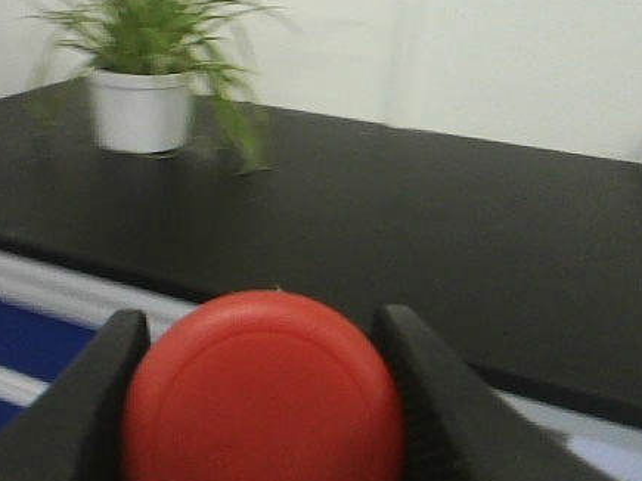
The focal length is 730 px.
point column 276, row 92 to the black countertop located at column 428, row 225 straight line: 0.665 m.
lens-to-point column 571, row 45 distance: 1.257 m.
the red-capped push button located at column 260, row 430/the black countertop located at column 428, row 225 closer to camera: The red-capped push button.
